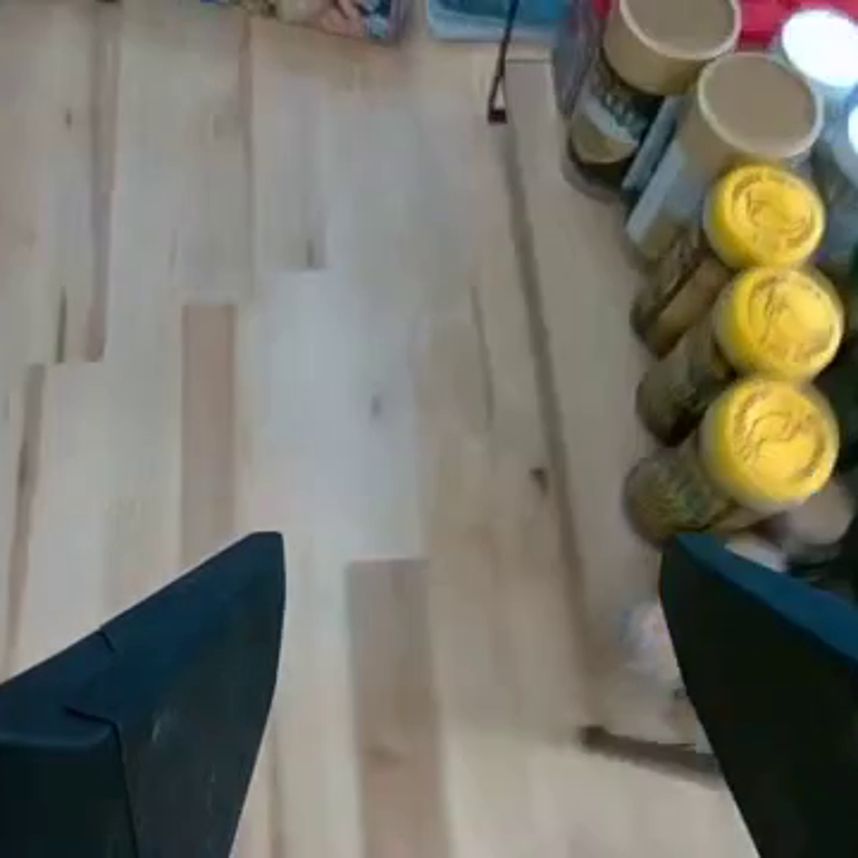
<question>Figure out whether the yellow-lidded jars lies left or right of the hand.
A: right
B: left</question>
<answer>A</answer>
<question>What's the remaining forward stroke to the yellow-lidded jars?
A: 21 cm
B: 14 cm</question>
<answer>A</answer>
